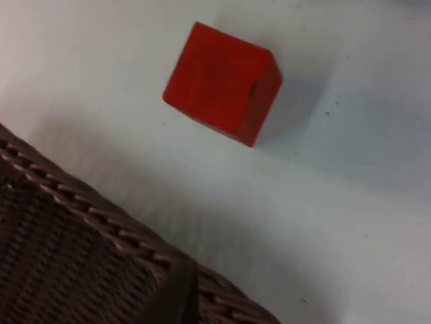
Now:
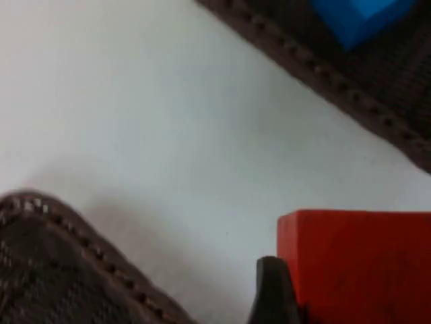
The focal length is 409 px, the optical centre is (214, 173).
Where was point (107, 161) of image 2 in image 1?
[43, 76]
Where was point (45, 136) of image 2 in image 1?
out of view
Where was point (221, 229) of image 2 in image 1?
[153, 116]
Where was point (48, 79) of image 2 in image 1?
out of view
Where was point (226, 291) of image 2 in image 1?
[166, 175]
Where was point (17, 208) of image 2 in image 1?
out of view
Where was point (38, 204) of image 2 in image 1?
out of view
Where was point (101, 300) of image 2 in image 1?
[51, 200]
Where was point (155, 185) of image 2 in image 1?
[88, 88]
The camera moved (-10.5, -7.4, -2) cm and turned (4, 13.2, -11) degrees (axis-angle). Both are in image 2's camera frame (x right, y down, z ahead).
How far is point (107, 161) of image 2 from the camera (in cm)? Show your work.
Same point in image 1: (43, 76)
Lens distortion: small
With the camera's turn undone = (43, 76) rotated by (-4, -13.2, 11) degrees = (-54, 51)
Parallax in x = -54 - 107 = -161 px
Pixels from centre = -54 - 214 = -268 px
Depth = (focal length × move right - pixels from centre × move ahead) / parallax = (409 × (-10.5) - (-268) × (-2)) / (-161) = (-4294.5 - 536) / (-161) = -4830.5 / (-161) = 30.0 cm
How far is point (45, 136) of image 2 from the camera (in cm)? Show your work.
Same point in image 1: out of view, so can't triangulate
Estimated depth ≈ 30.8 cm
